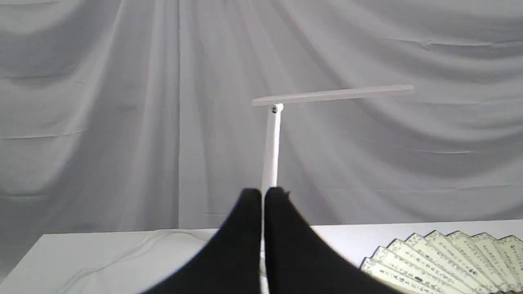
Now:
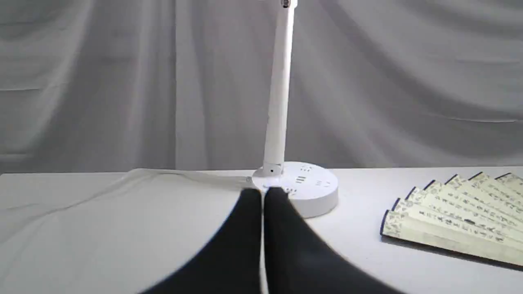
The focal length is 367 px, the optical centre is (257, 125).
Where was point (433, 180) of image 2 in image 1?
[394, 239]
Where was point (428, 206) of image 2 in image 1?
[387, 264]
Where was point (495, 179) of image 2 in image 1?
[445, 236]
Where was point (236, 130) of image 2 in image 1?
[233, 171]
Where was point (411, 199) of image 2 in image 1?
[375, 257]
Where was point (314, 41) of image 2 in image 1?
[303, 90]
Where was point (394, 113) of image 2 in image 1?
[375, 153]
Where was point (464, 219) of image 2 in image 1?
[414, 277]
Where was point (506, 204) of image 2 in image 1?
[449, 262]
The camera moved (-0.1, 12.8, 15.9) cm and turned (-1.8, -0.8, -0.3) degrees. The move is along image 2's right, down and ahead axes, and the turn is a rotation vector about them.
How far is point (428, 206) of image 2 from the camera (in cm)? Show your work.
Same point in image 1: (387, 264)
Lens distortion: small
Corrected for the turn = (387, 264) rotated by (1.8, 0.8, 0.3) degrees = (391, 252)
Disparity in y = 252 − 206 = 46 px
Pixels from centre = 252 − 125 = 127 px
Depth = (focal length × move down − pixels from centre × move ahead) ÷ disparity = (367 × 12.8 − 127 × 15.9) ÷ 46 = (4697.6 − 2019.3) ÷ 46 = 2678.3 ÷ 46 = 58.2 cm
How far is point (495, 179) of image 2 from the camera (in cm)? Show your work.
Same point in image 1: (445, 236)
Lens distortion: small
Corrected for the turn = (445, 236) rotated by (1.8, 0.8, 0.3) degrees = (449, 225)
Disparity in x = 449 − 495 = -46 px
Pixels from centre = 449 − 257 = 192 px
Depth = (focal length × move right − pixels from centre × move ahead) ÷ disparity = (367 × (-0.1) − 192 × 15.9) ÷ (-46) = (-36.7 − 3052.8) ÷ (-46) = -3089.5 ÷ (-46) = 67.2 cm
